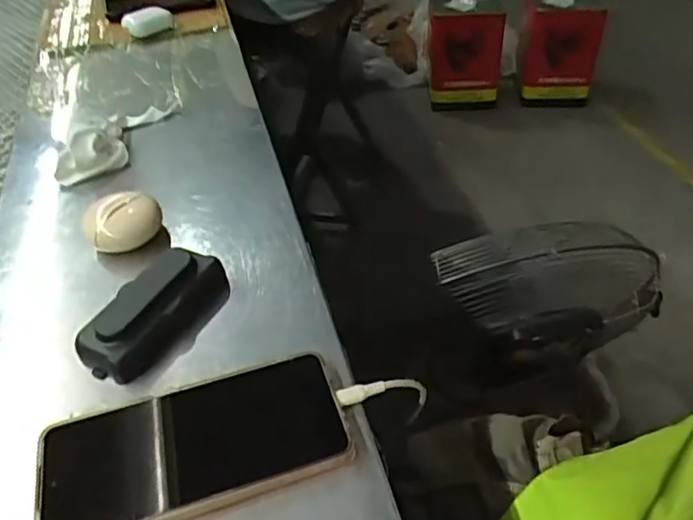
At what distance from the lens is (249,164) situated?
52.9 cm

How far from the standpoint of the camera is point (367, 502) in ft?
1.00

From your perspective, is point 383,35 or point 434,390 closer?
point 434,390

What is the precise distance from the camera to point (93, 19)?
2.392ft

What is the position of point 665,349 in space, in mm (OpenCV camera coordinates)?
(742, 207, 1301)

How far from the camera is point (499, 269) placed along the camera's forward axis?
735 millimetres

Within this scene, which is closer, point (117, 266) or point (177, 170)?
point (117, 266)

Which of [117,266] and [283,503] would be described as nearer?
[283,503]

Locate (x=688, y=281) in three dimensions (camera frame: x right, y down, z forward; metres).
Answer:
(0.818, 0.052, 1.334)

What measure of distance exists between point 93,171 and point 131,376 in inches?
9.01

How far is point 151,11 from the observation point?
69.9 centimetres

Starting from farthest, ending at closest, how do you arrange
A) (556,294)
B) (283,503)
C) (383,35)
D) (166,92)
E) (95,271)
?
(383,35) → (556,294) → (166,92) → (95,271) → (283,503)

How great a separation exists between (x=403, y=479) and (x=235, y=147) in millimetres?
339

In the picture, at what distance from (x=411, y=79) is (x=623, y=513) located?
1664mm

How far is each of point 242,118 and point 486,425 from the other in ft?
1.22

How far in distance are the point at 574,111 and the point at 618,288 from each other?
38.96 inches

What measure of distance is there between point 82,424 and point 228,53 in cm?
48.1

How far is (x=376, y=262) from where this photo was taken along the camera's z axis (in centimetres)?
182.9

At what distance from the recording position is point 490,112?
181.2cm

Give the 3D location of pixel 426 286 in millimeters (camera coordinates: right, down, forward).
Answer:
(273, 89, 1940)

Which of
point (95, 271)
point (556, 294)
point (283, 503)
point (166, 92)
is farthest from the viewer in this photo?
point (556, 294)

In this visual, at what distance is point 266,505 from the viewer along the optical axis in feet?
1.00

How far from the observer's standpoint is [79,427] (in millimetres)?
335
